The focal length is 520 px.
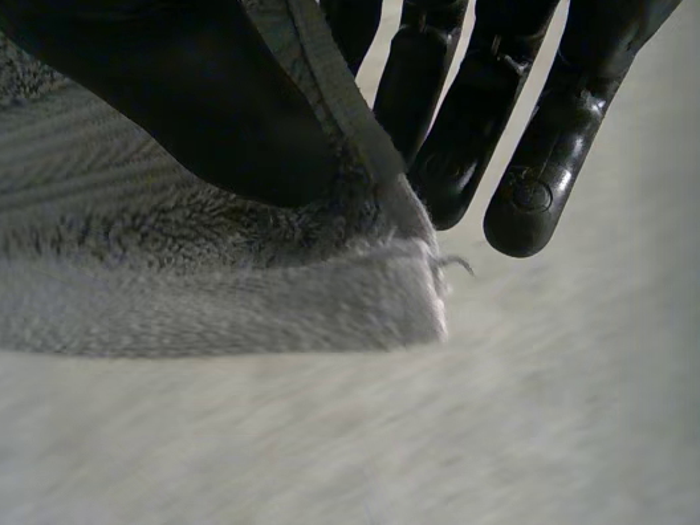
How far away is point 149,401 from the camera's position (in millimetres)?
554

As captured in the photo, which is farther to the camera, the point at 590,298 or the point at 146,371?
the point at 590,298

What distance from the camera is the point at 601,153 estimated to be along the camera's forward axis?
2.823 feet

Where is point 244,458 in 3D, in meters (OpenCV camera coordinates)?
(-0.119, 0.221, 0.601)

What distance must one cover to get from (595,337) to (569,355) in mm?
68

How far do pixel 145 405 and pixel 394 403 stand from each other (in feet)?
1.01

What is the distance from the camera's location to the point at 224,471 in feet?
1.94

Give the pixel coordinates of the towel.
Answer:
[138, 260]

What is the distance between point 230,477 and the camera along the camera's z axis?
594mm

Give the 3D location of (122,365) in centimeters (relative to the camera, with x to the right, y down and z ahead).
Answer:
(-23.3, 10.5, 54.2)

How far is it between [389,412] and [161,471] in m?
0.28

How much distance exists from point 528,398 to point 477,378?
107 mm

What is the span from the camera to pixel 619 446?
89.3cm

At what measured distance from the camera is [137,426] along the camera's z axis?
549 millimetres

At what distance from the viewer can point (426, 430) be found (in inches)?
28.06

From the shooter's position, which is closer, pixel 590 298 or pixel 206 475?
pixel 206 475

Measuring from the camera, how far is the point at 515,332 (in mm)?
785
